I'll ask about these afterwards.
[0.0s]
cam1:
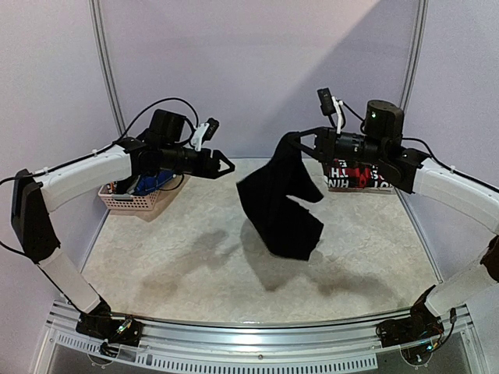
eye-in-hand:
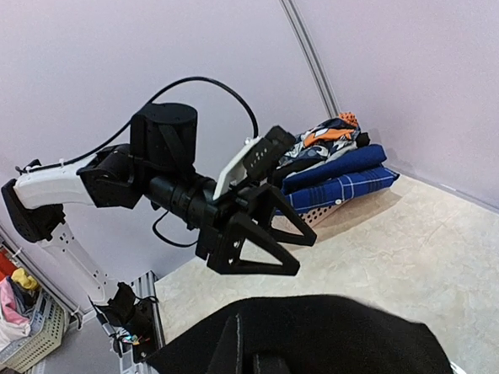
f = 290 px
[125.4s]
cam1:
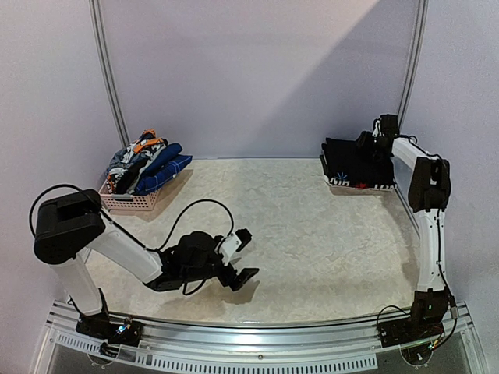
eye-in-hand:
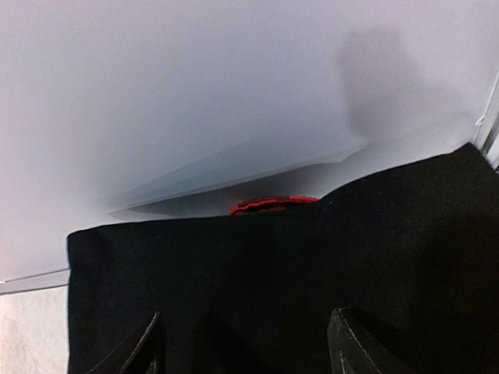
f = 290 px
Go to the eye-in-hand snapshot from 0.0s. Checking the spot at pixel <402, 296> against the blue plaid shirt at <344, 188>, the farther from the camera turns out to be the blue plaid shirt at <344, 188>.
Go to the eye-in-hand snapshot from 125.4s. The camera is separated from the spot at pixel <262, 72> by 12 cm.
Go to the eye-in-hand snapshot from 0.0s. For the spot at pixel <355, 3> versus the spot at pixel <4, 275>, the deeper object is the spot at pixel <4, 275>.
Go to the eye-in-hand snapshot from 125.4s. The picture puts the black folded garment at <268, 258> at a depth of 13 cm.
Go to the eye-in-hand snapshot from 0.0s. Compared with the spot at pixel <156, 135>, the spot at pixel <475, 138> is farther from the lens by 15 cm.
